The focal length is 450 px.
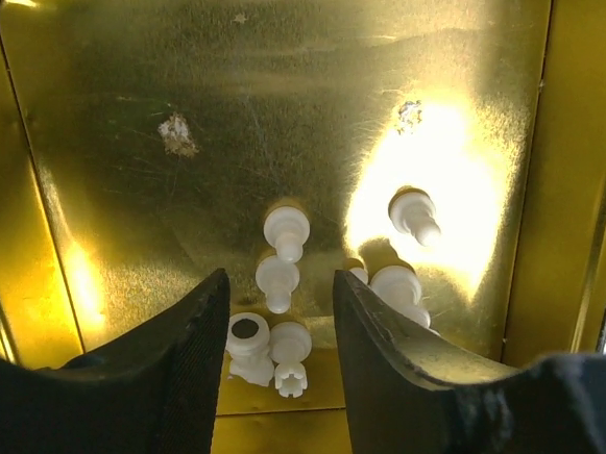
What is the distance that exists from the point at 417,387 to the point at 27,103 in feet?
0.476

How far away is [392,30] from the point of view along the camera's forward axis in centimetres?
13.9

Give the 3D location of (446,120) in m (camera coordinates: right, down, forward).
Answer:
(0.047, -0.035, 0.150)

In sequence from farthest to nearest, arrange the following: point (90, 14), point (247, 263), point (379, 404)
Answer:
point (247, 263)
point (90, 14)
point (379, 404)

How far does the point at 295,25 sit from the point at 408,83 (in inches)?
1.58

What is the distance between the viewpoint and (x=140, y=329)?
0.304ft

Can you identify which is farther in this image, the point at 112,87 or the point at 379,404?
the point at 112,87

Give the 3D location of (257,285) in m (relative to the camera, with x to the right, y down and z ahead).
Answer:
(-0.017, 0.022, 0.170)

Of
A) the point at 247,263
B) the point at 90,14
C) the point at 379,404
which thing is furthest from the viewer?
the point at 247,263

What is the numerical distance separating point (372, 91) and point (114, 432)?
0.124 m

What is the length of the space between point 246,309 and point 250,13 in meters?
0.104

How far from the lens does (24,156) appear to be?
0.143 meters

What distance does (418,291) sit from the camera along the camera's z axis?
16.4 centimetres

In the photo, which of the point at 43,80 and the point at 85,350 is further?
the point at 85,350

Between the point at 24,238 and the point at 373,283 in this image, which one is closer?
the point at 24,238

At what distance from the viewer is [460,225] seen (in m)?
0.165

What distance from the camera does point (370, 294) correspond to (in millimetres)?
119

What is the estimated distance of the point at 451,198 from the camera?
0.160 metres

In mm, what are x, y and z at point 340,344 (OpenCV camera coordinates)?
(10, 33, 127)

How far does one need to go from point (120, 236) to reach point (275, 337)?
6.8 cm

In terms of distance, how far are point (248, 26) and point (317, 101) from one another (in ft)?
0.102

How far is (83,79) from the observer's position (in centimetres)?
13.8

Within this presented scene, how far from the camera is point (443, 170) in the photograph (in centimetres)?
15.7
